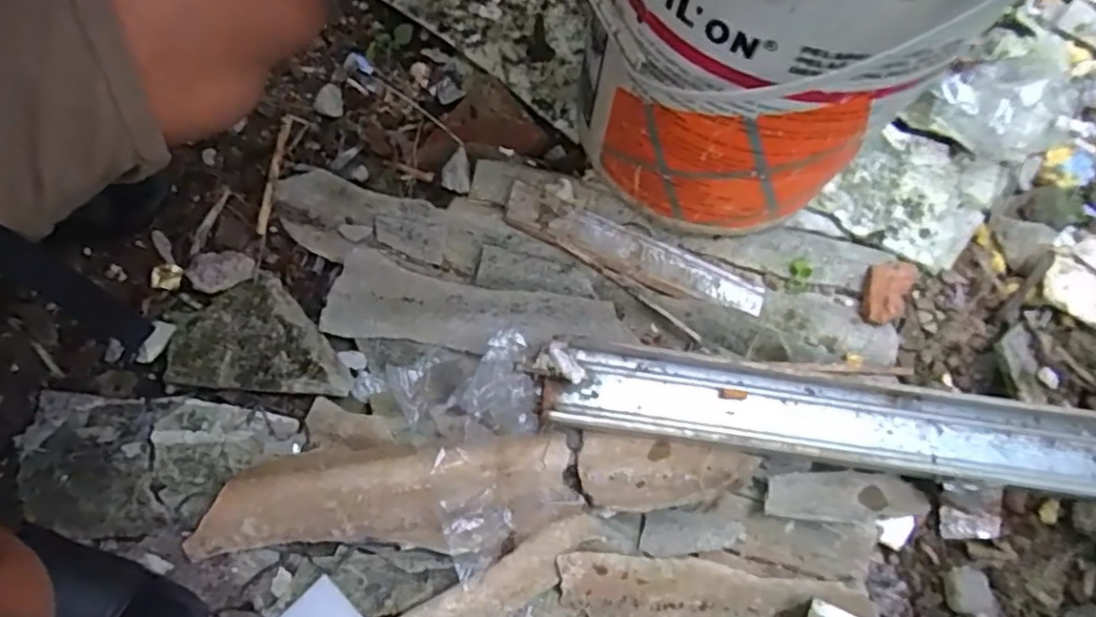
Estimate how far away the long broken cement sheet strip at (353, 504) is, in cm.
52.2
